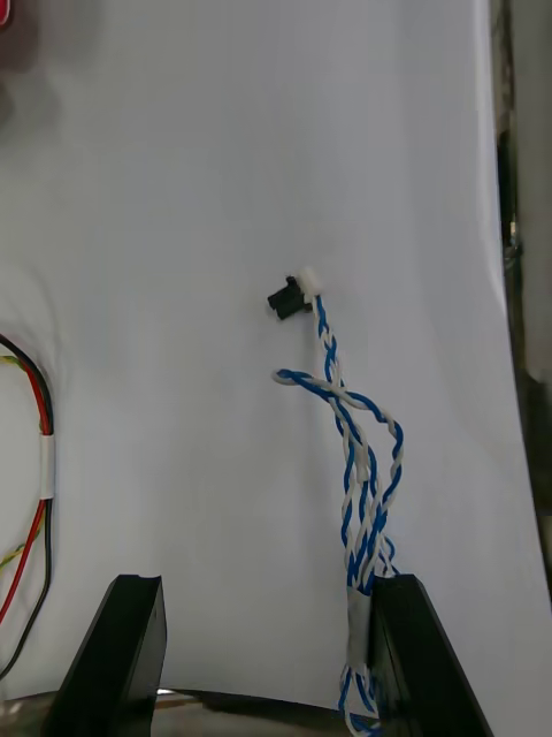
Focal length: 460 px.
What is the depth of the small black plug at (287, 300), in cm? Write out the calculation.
Real size ≈ 1.0 cm
Opposite edges: (273, 309), (303, 292)
Size in pixels = sqrt((303 - 273)^2 + (309 - 292)^2) = 34 px
Distance = focal length * real size / size in pixels = 460 * 1.0 / 34 = 13.5 cm
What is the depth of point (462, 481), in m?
0.15
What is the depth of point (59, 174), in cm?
13.3
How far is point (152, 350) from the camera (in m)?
0.14
